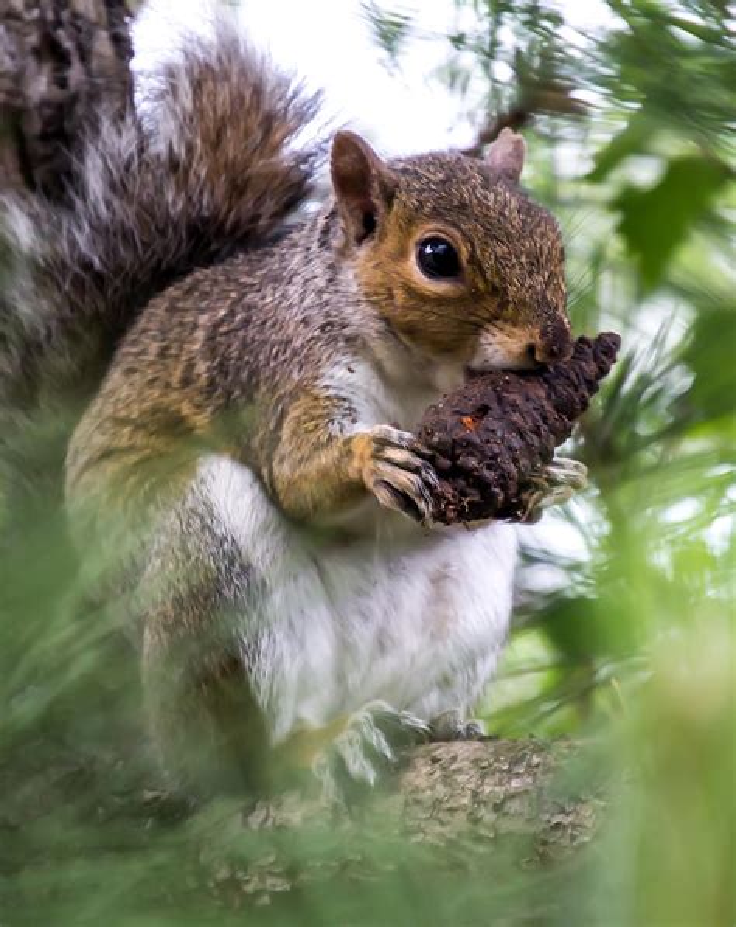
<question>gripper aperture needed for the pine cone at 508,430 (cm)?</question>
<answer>about 2.7 centimeters</answer>
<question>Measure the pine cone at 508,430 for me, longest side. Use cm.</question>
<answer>about 5.9 centimeters</answer>
